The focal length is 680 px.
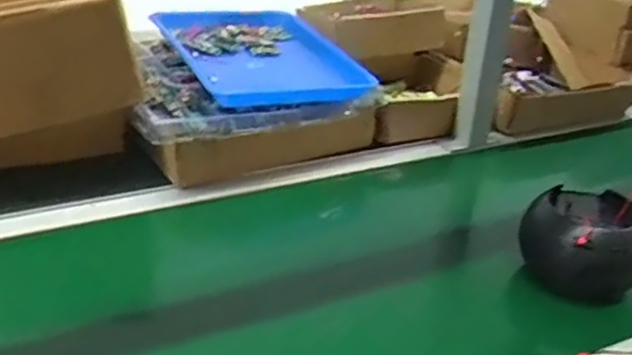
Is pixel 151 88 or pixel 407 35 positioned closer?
pixel 151 88

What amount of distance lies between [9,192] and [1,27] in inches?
9.33

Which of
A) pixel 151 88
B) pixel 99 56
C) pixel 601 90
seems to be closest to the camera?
pixel 99 56

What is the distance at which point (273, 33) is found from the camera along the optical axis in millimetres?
1145

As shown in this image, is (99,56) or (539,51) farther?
(539,51)

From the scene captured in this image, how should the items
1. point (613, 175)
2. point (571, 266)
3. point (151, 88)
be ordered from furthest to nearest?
1. point (613, 175)
2. point (151, 88)
3. point (571, 266)

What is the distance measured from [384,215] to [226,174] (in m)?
0.302

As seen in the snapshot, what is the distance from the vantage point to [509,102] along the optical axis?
105.0cm

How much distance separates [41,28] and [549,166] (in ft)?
2.441

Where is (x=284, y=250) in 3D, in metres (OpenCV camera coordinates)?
(-0.049, 0.115, 1.076)

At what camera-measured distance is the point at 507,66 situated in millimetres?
1201

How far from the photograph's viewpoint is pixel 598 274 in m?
0.696

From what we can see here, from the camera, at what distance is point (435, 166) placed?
1.012 meters

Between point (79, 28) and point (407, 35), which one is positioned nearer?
point (79, 28)

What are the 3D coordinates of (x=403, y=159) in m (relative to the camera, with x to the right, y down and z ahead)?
(0.129, -0.027, 1.001)

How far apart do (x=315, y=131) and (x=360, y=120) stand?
7.9 centimetres

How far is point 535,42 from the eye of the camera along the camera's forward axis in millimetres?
1298

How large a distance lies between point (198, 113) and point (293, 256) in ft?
1.034

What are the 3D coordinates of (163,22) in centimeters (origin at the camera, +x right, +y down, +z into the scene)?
(-25.0, -25.4, 112.1)

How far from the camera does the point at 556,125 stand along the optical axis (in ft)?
3.575

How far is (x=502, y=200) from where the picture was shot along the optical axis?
3.515ft

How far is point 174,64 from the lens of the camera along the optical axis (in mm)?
1023

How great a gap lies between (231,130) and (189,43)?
257 millimetres
